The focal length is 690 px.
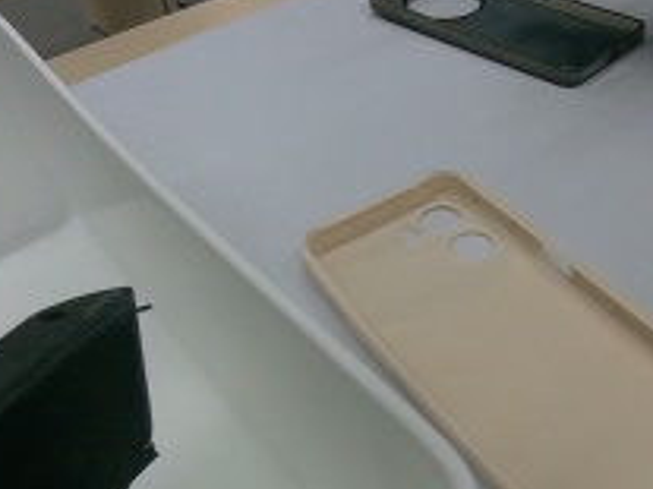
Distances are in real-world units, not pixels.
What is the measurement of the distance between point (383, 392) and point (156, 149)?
0.28 m

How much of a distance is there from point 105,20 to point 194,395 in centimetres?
210.4

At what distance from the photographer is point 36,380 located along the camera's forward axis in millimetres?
73

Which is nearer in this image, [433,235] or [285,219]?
[433,235]

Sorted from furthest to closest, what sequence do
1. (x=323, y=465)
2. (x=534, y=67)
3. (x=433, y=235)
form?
1. (x=534, y=67)
2. (x=433, y=235)
3. (x=323, y=465)

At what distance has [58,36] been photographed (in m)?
2.23

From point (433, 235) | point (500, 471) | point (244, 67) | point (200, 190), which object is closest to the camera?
point (500, 471)

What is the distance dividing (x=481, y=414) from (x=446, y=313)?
0.05m

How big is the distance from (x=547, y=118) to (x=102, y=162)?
227mm

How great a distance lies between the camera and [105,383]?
0.09 meters

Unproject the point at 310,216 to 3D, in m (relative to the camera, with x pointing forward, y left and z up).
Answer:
(0.305, 0.006, 0.012)

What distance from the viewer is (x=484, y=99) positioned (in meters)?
0.36

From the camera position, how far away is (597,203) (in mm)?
285

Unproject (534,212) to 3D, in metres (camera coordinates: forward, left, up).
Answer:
(0.286, -0.090, 0.014)

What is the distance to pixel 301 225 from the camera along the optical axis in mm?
301

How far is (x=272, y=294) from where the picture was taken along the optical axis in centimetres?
13.5

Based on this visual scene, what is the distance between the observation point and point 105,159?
0.651 feet

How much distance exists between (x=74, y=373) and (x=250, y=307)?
0.235 ft

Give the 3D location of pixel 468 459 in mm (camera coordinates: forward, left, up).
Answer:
(201, -43, -65)

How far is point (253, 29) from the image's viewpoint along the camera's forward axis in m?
0.47

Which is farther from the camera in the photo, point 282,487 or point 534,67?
point 534,67

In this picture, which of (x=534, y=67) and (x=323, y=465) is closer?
(x=323, y=465)

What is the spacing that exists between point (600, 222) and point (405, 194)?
0.274ft
